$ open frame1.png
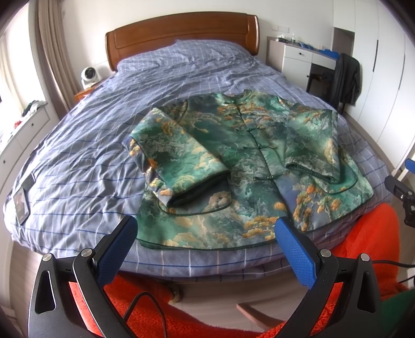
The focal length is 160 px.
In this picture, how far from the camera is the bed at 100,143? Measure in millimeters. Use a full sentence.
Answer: The bed at 100,143 is at a depth of 465 mm.
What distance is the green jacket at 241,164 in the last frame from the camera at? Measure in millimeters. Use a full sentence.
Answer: The camera depth at the green jacket at 241,164 in the last frame is 347 mm.
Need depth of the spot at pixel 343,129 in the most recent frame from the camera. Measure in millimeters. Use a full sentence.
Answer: The estimated depth of the spot at pixel 343,129 in the most recent frame from the camera is 467 mm.
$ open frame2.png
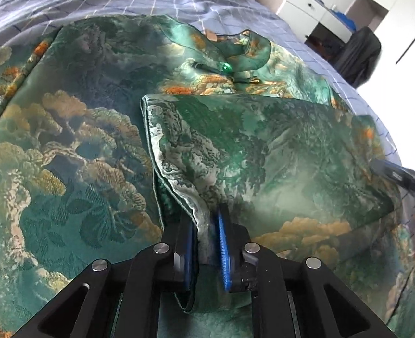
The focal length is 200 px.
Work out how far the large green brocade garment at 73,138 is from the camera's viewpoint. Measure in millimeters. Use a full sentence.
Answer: Measured from the camera, the large green brocade garment at 73,138 is 101 mm away.
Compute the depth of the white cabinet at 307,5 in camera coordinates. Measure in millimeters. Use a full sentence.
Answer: The z-distance from the camera to the white cabinet at 307,5 is 1008 mm.
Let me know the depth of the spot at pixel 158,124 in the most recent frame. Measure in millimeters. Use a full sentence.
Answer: The distance between the lens and the spot at pixel 158,124 in the most recent frame is 113 mm.
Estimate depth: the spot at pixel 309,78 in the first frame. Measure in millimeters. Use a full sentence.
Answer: As far as I can tell, the spot at pixel 309,78 in the first frame is 1551 mm from the camera.
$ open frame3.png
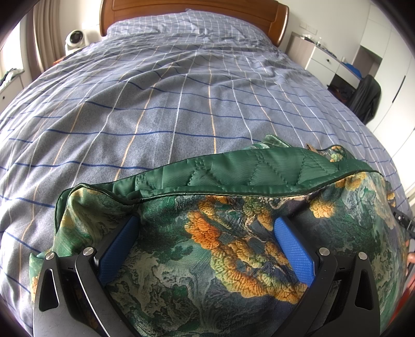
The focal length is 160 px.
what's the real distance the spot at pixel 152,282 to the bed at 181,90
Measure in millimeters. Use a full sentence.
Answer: The distance separating the spot at pixel 152,282 and the bed at 181,90 is roughly 263 mm.
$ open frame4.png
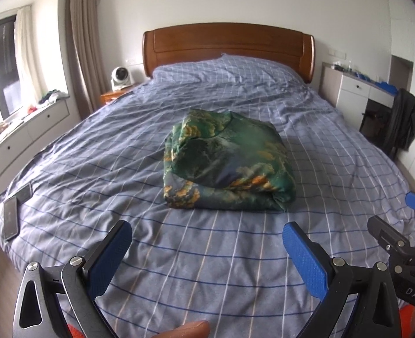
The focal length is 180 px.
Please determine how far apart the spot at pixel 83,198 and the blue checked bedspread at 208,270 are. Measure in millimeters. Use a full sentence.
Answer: Taking depth into account, the spot at pixel 83,198 and the blue checked bedspread at 208,270 are 347 mm apart.
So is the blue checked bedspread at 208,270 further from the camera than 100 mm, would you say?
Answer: yes
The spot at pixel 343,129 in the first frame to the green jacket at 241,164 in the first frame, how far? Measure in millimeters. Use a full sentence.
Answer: The distance from the spot at pixel 343,129 in the first frame to the green jacket at 241,164 in the first frame is 500 mm.
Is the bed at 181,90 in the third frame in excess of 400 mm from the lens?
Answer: no
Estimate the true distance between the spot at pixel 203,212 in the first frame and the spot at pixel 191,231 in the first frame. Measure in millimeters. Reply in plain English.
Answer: Straight-line distance, the spot at pixel 203,212 in the first frame to the spot at pixel 191,231 in the first frame: 39 mm.
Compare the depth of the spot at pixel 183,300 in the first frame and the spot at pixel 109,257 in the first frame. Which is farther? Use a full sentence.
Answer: Between the spot at pixel 109,257 in the first frame and the spot at pixel 183,300 in the first frame, the one that lies farther from the camera is the spot at pixel 183,300 in the first frame.
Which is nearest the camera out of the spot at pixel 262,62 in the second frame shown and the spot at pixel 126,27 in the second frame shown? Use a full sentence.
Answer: Comparing the spot at pixel 262,62 in the second frame shown with the spot at pixel 126,27 in the second frame shown, the nearer to the camera is the spot at pixel 126,27 in the second frame shown.
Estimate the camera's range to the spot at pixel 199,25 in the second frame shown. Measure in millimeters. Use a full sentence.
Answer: The range from the camera to the spot at pixel 199,25 in the second frame shown is 298 mm.
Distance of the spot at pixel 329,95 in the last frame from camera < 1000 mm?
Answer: no
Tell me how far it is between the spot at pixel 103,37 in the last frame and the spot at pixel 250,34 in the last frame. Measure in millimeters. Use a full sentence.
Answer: The 3D distance between the spot at pixel 103,37 in the last frame and the spot at pixel 250,34 in the last frame comes to 1869 mm.
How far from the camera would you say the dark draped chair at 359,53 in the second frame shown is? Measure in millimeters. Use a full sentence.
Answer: From the lens, the dark draped chair at 359,53 in the second frame shown is about 1197 mm away.
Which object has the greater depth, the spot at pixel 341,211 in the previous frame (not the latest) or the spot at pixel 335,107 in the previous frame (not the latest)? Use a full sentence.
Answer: For the spot at pixel 341,211 in the previous frame (not the latest) versus the spot at pixel 335,107 in the previous frame (not the latest), the deeper object is the spot at pixel 335,107 in the previous frame (not the latest).
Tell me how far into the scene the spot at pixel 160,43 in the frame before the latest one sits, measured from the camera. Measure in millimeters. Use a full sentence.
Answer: The z-distance from the camera to the spot at pixel 160,43 in the frame before the latest one is 518 mm.
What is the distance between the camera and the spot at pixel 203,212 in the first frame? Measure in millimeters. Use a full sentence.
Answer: The distance from the camera to the spot at pixel 203,212 in the first frame is 276 mm.
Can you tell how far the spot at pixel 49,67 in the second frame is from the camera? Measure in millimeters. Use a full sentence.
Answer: The spot at pixel 49,67 in the second frame sits 107 mm from the camera.
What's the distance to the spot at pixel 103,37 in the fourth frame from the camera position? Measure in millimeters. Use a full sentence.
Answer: As far as I can tell, the spot at pixel 103,37 in the fourth frame is 1603 mm from the camera.
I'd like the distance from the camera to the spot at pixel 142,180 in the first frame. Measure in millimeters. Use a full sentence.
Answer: The distance from the camera to the spot at pixel 142,180 in the first frame is 364 mm.
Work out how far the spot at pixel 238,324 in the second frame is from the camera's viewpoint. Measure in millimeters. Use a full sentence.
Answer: The distance between the lens and the spot at pixel 238,324 in the second frame is 81 mm.
